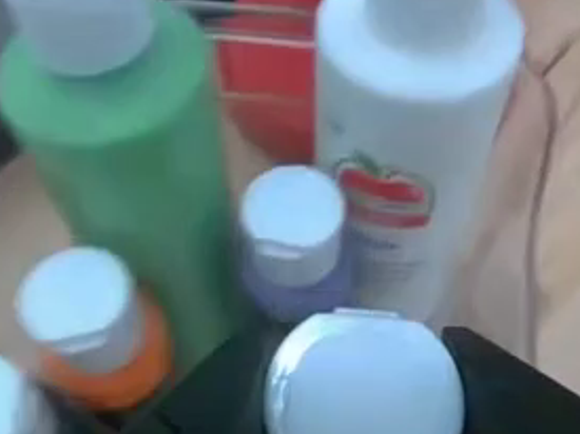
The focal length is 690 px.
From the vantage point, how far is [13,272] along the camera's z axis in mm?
289

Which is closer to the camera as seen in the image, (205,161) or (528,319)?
(205,161)

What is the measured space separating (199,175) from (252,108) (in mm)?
140

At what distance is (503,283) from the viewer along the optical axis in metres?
0.277

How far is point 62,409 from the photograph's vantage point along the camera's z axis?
0.571 feet

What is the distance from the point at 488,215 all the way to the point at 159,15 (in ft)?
0.614

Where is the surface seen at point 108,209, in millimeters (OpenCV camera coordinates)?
(-44, -2, 168)

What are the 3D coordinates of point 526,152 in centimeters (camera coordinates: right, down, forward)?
(11.0, -3.0, 31.5)

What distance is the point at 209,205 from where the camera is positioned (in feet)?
0.610

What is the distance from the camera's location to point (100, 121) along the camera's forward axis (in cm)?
14.8

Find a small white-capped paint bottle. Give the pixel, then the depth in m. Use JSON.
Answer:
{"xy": [363, 407], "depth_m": 0.087}

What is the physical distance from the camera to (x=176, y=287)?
20.3cm

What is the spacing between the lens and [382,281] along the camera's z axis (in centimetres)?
21.8

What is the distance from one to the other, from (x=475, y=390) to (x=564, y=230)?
0.226 meters

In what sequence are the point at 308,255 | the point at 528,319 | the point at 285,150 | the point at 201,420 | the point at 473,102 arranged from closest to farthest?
the point at 201,420 < the point at 473,102 < the point at 308,255 < the point at 528,319 < the point at 285,150

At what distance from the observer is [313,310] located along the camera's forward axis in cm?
19.7

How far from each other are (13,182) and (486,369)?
27.7cm

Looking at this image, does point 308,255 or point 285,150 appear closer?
point 308,255
